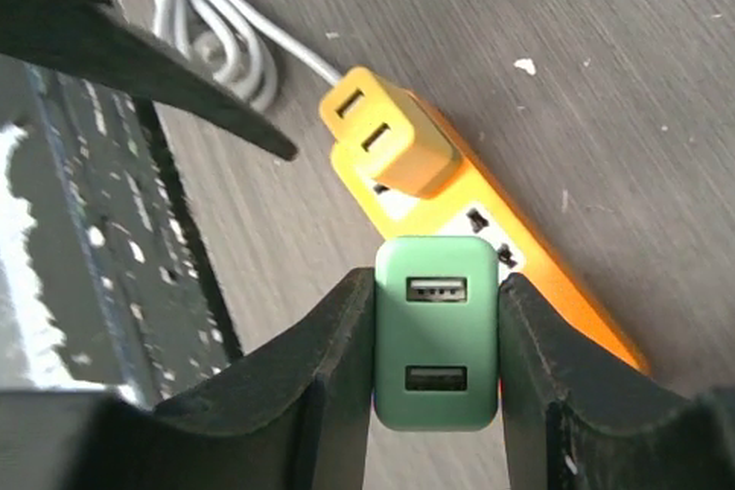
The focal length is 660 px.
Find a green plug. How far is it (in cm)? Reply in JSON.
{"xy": [435, 270], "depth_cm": 13.4}
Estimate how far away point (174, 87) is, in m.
0.18
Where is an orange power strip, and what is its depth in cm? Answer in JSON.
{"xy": [467, 209], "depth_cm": 26.5}
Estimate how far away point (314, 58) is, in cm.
32.2
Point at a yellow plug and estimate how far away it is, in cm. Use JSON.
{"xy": [405, 152], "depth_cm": 23.0}
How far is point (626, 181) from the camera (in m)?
0.27
